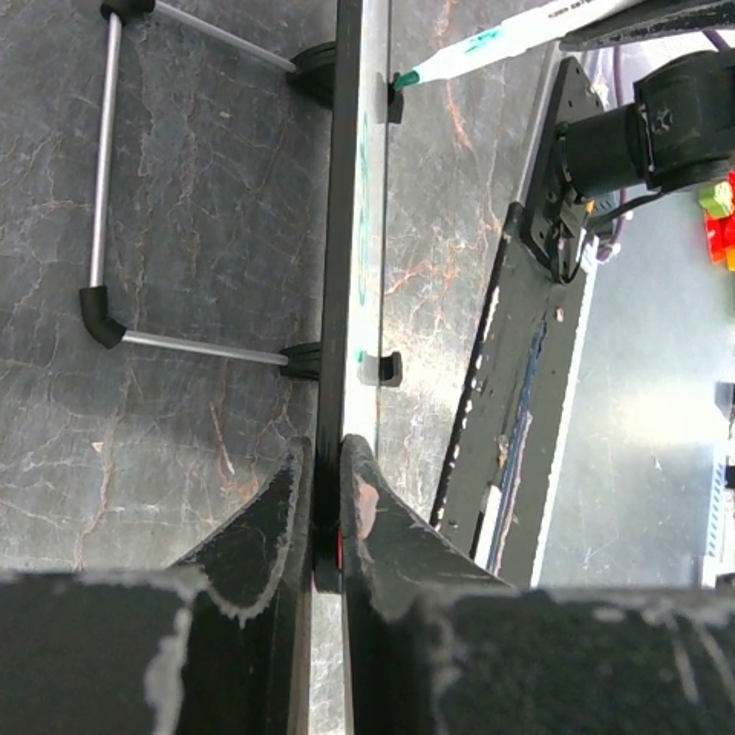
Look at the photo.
The side offset from the fingertips to the marker works out to 0.054 meters to the right.
The photo places the marker at a depth of 0.181 meters.
